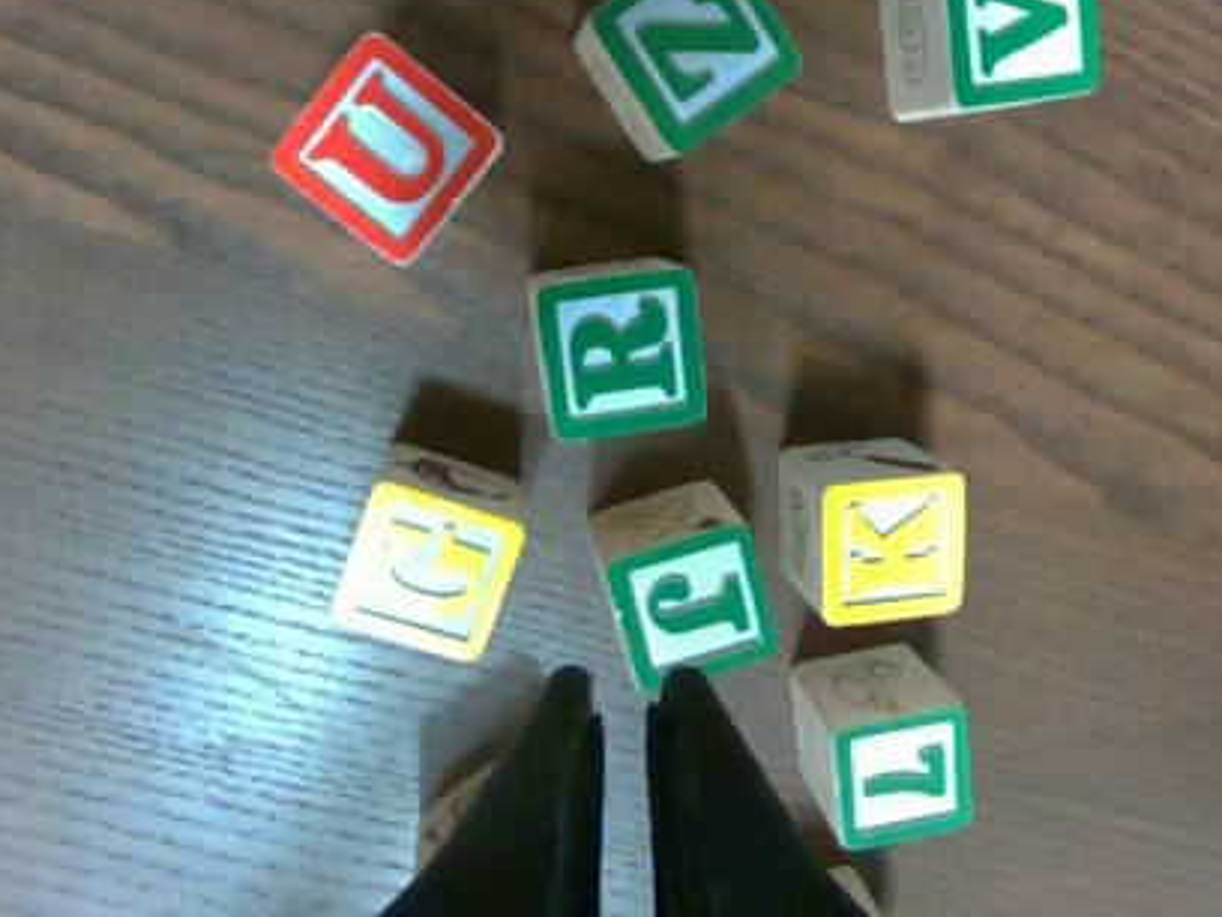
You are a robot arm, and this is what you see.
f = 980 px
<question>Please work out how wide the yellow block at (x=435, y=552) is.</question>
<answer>0.029 meters</answer>
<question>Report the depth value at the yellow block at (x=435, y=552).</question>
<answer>0.184 meters</answer>
